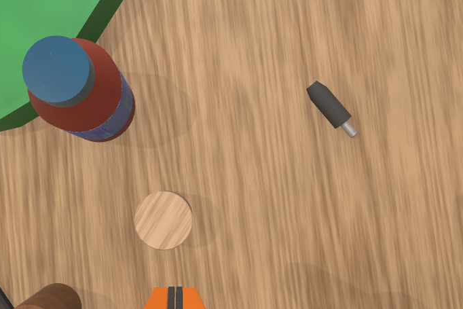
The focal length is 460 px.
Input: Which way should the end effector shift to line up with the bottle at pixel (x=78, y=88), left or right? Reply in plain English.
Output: To center on the bottle at pixel (x=78, y=88), the arm must translate left.
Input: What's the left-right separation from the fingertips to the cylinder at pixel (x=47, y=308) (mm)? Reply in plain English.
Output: For the fingers to line up with the cylinder at pixel (x=47, y=308), the hand should shift 69 millimetres left.
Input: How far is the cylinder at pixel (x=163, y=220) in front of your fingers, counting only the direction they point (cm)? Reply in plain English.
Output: In the pointing direction, the distance still to close between the jaws and the cylinder at pixel (x=163, y=220) is 10.0 centimetres.
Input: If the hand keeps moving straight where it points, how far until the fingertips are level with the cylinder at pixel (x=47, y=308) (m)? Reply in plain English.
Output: Measured along the approach axis, the fingertips are short of the cylinder at pixel (x=47, y=308) by 0.074 metres.
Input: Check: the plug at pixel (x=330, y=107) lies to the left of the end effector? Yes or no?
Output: No.
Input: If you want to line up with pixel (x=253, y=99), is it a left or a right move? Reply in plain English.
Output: In the photo, pixel (x=253, y=99) is found to the right of the gripper.
